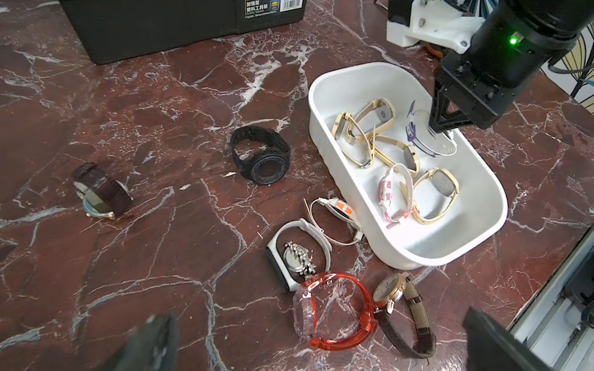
Relative to the camera, the spot at <336, 203> sits at a depth of 32.5 cm.
Relative to the camera, the spot at <281, 219> sits at a depth of 34.4 cm.
Relative to the camera, the spot at <150, 102> sits at a depth of 39.2 cm.
Relative to the camera, the spot at <96, 112> sits at a depth of 37.4 cm.
Relative to the camera, the spot at <124, 235> sits at a depth of 31.5 cm.
